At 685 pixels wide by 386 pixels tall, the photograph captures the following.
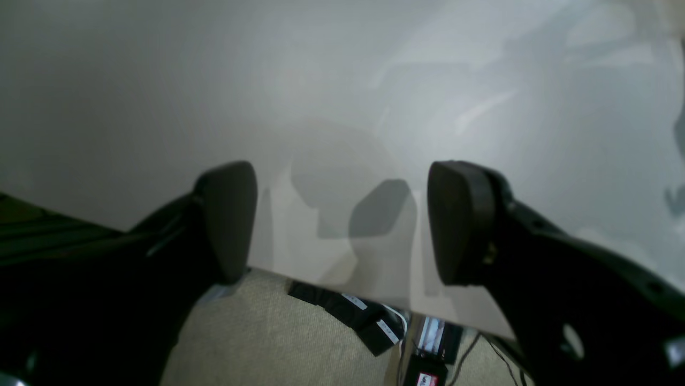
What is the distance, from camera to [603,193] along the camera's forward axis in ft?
0.45

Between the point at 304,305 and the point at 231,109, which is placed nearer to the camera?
the point at 231,109

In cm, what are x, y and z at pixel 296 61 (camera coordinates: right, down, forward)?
(-2.4, -6.2, 13.6)

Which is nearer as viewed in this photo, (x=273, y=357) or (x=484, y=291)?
(x=484, y=291)

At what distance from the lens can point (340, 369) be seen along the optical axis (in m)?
0.86

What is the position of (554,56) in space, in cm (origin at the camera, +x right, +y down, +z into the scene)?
(9.8, -6.7, 13.7)

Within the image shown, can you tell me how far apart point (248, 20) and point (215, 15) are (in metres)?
0.02

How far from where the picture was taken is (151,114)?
0.442 ft

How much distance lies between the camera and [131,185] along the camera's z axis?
0.441ft

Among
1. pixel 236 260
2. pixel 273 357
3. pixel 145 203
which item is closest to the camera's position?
pixel 236 260

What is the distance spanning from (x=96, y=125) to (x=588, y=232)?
238 millimetres

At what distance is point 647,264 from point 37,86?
0.998 ft

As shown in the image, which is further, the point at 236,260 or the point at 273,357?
the point at 273,357

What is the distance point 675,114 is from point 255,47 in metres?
0.20

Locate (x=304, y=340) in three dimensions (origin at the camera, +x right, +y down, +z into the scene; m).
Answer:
(-0.128, 0.429, 0.863)

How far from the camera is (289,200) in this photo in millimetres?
135

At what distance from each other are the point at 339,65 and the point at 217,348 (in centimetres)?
97.0

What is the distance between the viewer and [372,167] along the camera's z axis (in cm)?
13.6

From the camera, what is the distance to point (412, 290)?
0.446 feet

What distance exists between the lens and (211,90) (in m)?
0.14

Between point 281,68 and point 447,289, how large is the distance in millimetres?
129

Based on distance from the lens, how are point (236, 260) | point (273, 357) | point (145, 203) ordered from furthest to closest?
point (273, 357) → point (145, 203) → point (236, 260)

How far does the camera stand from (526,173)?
0.450 feet
